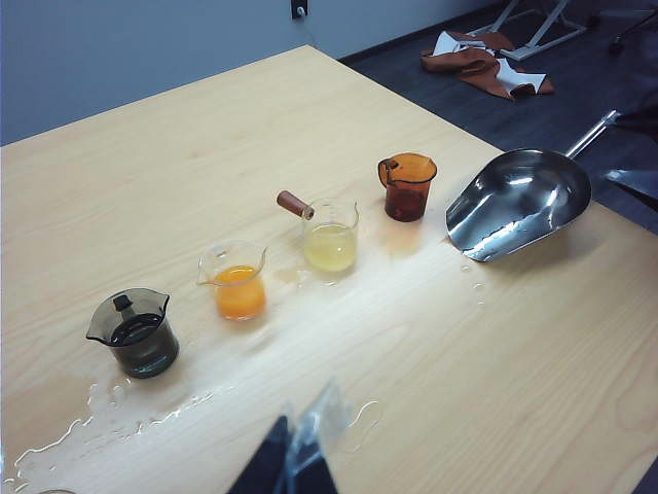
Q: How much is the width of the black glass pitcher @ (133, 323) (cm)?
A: 7.8 cm
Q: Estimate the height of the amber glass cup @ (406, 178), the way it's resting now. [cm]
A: 6.2 cm
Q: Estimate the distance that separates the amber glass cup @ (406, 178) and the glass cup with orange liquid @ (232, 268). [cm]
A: 22.2 cm
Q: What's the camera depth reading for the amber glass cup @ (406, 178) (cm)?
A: 53.6 cm
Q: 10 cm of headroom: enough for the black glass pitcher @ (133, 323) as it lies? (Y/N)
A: Y
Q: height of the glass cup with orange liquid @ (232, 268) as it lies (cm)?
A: 4.9 cm
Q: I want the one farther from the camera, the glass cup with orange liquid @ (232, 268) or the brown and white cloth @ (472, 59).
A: The brown and white cloth
